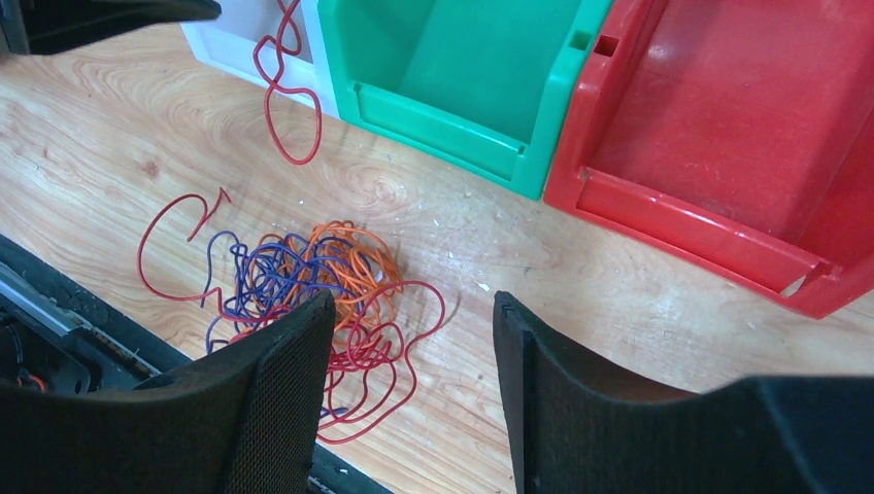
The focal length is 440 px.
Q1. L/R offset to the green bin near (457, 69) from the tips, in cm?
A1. Best guess: 1.9 cm to the right.

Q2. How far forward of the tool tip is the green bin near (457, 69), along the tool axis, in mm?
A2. 161 mm ahead.

